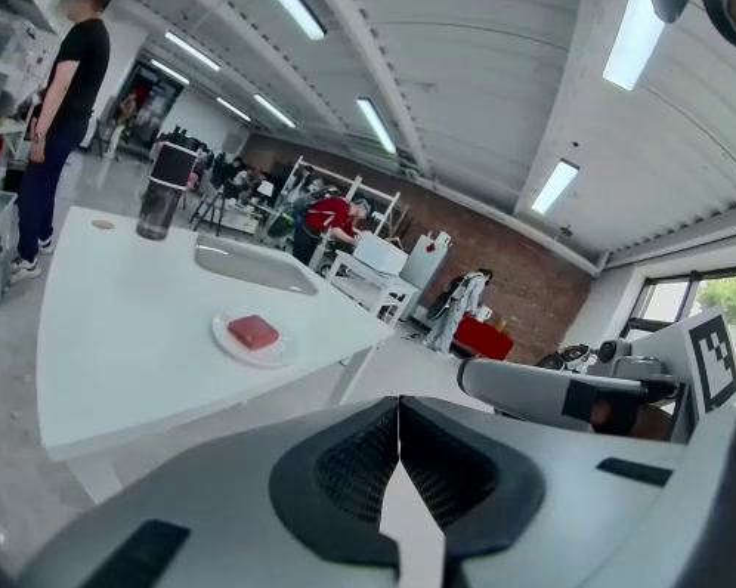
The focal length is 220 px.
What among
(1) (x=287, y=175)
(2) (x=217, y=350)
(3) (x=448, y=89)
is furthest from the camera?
(1) (x=287, y=175)

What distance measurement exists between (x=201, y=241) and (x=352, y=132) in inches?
188.83

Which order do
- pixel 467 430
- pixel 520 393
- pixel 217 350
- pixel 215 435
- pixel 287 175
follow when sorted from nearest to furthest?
pixel 467 430 < pixel 520 393 < pixel 217 350 < pixel 215 435 < pixel 287 175

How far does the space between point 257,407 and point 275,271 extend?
78.7cm

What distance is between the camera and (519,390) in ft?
0.335

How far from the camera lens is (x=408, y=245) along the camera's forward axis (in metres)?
4.229

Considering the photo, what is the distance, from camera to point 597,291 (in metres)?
2.636

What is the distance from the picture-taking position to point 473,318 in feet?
10.796

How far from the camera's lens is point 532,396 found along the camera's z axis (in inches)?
3.84

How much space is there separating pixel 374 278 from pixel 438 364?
5.725 feet

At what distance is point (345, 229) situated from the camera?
6.880 ft

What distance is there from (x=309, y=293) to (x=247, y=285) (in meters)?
0.199

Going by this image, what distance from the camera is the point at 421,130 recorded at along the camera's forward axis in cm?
291.4

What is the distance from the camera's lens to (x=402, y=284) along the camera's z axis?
2.036 metres

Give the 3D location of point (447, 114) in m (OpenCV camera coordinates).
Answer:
(0.948, -2.303, 2.247)

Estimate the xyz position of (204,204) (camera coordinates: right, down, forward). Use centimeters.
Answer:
(-248.0, -129.5, 289.2)

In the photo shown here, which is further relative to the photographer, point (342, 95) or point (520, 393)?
point (342, 95)

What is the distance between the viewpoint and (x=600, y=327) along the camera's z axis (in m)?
2.134

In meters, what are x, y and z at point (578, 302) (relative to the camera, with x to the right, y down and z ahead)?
(3.743, 0.190, 2.989)

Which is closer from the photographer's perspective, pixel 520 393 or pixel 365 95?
pixel 520 393

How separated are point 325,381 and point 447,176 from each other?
4198 mm

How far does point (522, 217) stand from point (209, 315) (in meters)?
4.469
